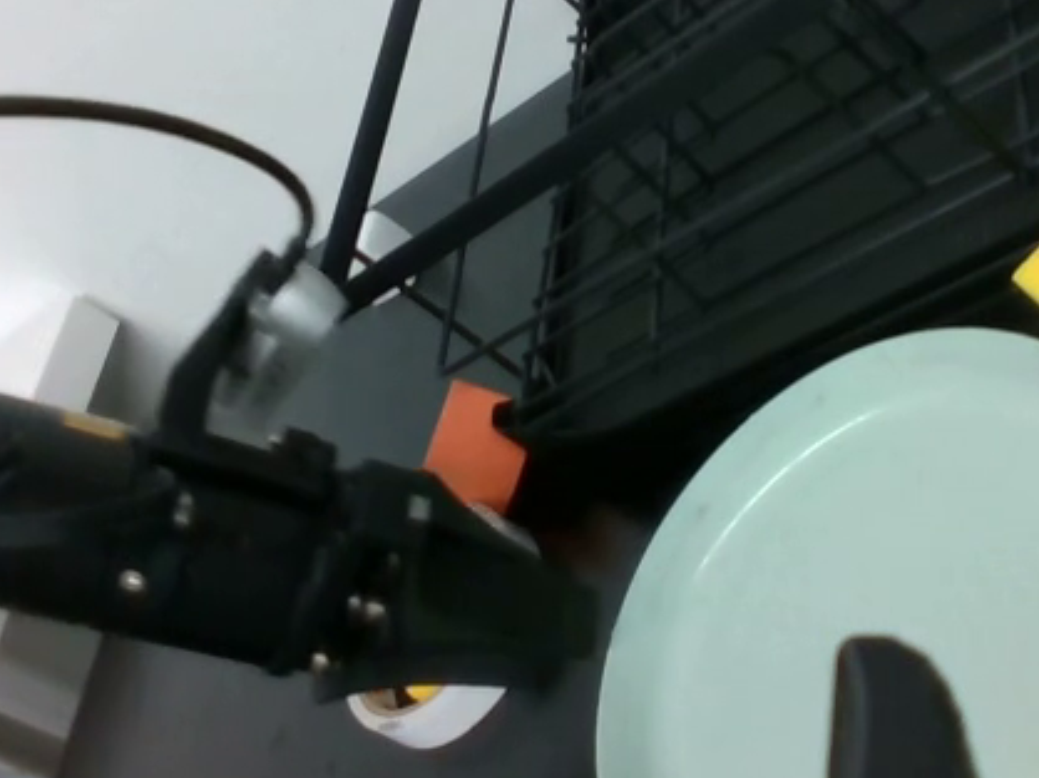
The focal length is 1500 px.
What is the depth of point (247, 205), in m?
0.929
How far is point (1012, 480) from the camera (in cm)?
42.3
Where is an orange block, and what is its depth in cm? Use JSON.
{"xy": [473, 441], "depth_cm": 58.5}
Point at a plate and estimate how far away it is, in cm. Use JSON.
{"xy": [896, 580], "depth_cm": 43.6}
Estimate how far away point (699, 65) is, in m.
0.440
